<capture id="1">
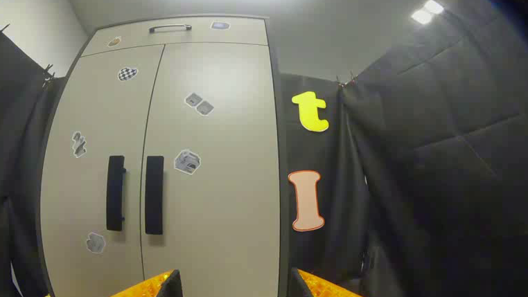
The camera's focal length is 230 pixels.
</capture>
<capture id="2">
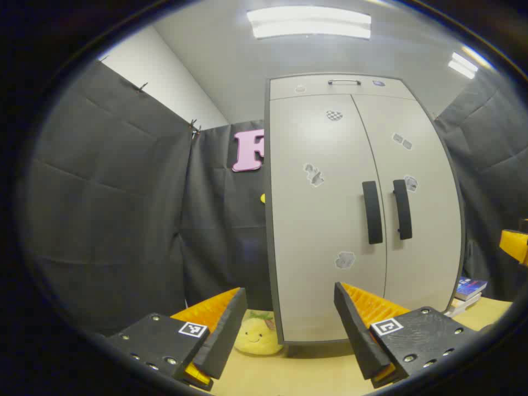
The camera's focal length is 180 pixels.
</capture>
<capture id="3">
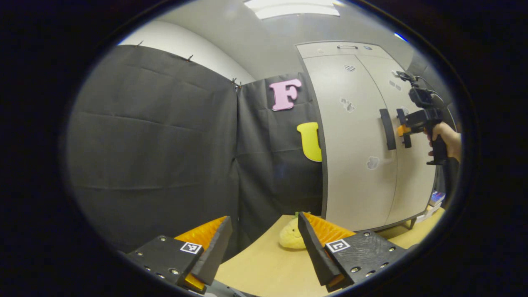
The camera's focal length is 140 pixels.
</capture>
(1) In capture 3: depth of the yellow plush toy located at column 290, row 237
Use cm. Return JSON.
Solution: {"answer_cm": 44.3}
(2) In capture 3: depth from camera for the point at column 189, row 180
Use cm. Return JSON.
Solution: {"answer_cm": 69.2}
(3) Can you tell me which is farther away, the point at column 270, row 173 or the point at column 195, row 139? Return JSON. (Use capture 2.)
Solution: {"answer": "point at column 195, row 139"}
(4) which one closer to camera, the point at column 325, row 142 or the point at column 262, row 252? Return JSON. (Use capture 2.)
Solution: {"answer": "point at column 325, row 142"}
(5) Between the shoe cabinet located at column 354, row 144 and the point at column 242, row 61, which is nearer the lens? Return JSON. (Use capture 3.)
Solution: {"answer": "shoe cabinet located at column 354, row 144"}
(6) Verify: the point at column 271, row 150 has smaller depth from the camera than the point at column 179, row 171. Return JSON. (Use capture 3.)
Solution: {"answer": false}
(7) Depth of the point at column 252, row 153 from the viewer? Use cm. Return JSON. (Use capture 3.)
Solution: {"answer_cm": 106.5}
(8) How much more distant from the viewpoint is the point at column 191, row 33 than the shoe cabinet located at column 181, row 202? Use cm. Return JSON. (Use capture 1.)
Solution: {"answer_cm": 13.2}
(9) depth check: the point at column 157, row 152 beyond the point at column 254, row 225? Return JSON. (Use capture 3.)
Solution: {"answer": false}
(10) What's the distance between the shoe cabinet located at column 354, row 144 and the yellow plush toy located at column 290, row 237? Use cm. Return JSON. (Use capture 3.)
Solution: {"answer_cm": 49.5}
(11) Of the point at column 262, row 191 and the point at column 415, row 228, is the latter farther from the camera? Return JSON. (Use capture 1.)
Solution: {"answer": true}
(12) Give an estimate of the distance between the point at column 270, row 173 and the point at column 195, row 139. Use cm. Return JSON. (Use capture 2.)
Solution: {"answer_cm": 104.0}
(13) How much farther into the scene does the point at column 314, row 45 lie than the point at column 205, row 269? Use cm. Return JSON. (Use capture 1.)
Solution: {"answer_cm": 102.5}
